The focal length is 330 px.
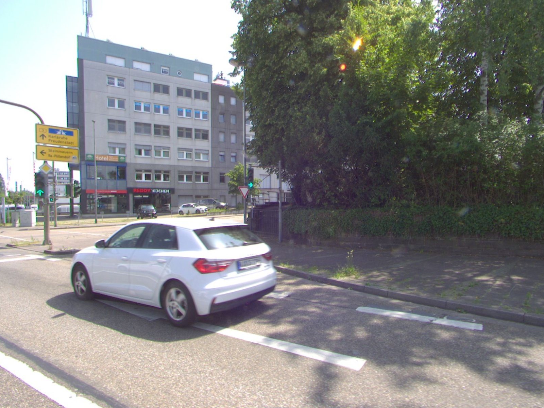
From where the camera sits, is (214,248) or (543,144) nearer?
(214,248)

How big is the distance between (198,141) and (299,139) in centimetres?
4258

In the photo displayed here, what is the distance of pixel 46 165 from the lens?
53.5 ft

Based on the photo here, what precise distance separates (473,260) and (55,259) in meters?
12.7

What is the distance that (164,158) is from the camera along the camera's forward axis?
5022cm

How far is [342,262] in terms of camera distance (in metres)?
8.96

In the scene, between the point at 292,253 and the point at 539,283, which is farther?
the point at 292,253

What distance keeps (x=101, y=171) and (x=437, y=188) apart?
57519mm

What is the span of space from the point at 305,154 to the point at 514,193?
6.60 m

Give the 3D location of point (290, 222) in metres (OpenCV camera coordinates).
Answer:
(0.85, 0.80, 14.78)

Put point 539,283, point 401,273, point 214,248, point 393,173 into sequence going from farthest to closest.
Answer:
point 393,173
point 401,273
point 539,283
point 214,248

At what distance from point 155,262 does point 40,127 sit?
15.2 meters

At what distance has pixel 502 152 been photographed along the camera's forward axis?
9.03 m

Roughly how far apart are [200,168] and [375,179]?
4400 cm

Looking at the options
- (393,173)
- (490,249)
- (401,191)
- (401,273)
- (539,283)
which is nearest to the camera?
(539,283)

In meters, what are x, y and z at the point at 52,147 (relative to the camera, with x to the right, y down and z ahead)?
(-10.54, -2.59, 16.38)

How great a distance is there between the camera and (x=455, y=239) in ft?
32.1

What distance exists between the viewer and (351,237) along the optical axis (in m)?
11.6

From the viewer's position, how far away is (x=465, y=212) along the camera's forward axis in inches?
380

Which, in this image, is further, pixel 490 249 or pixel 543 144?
pixel 490 249

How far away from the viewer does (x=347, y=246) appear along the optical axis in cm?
1169

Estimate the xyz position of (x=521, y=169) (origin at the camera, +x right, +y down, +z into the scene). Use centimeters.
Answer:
(661, -89, 870)

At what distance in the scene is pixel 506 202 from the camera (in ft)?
30.7
